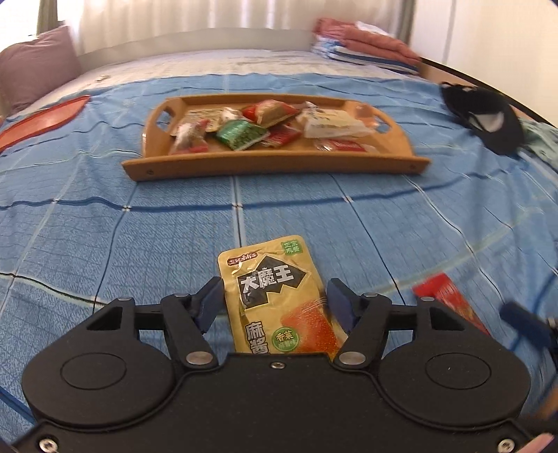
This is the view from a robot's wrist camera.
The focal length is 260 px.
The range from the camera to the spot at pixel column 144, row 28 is 42.1 in.
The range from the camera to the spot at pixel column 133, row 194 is 9.2 in.
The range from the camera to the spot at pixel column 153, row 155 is 10.3 in.
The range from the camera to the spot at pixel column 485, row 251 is 8.1 in.
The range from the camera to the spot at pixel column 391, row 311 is 3.4 in.
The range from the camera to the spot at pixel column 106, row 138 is 12.6 in.
